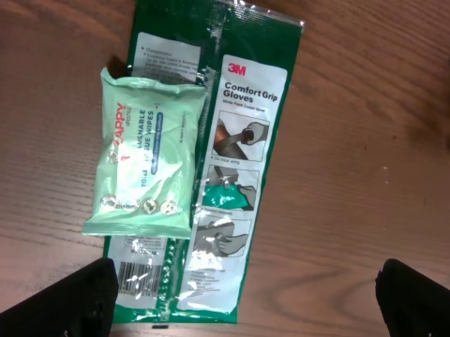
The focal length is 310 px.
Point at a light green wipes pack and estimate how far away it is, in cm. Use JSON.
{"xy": [152, 109], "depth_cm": 22.5}
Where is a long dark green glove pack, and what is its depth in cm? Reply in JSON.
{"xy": [218, 45], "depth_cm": 25.0}
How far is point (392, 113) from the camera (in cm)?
32.8
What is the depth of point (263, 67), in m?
0.263
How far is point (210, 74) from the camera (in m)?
0.251
